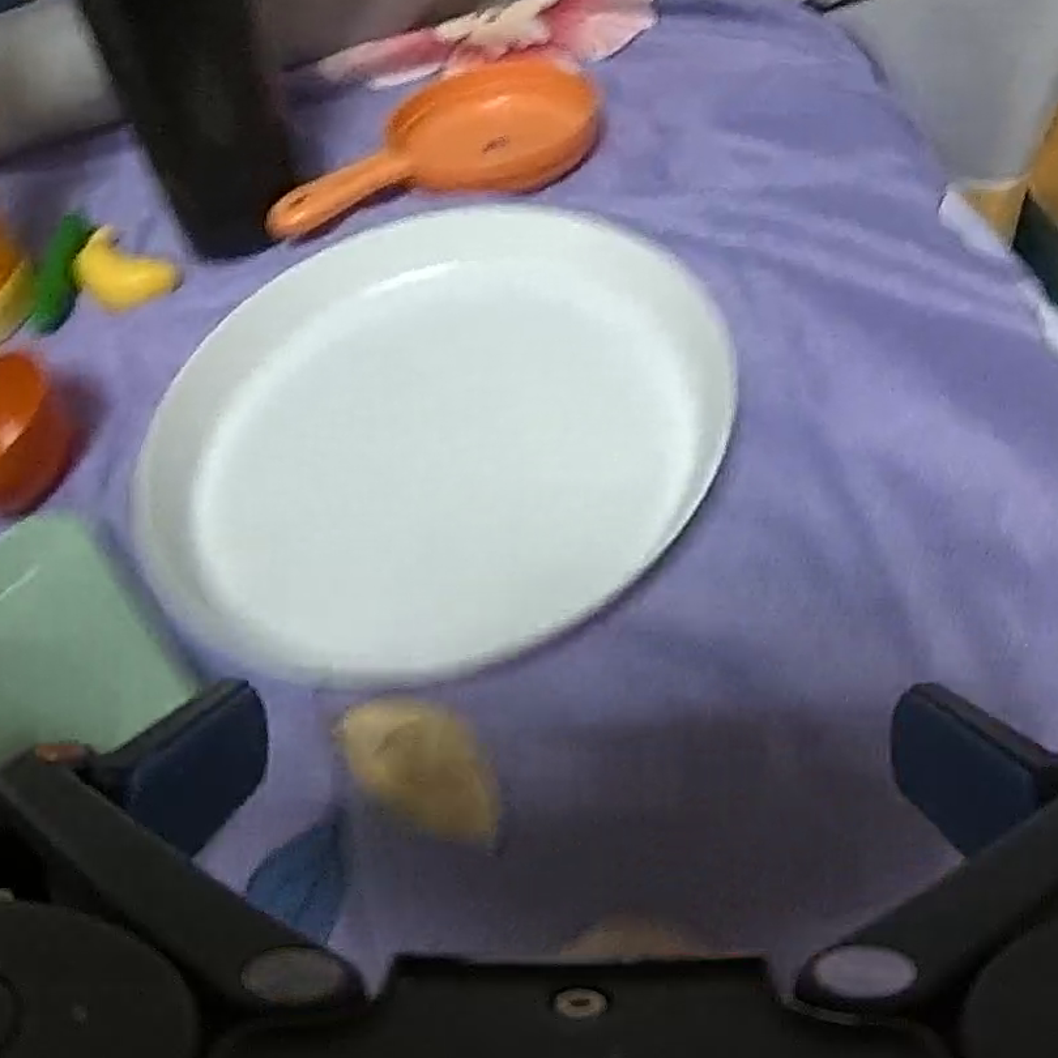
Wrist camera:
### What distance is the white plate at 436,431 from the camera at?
304 mm

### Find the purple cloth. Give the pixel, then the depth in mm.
815,327, 313 mm

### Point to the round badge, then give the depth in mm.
I can't see the round badge here.

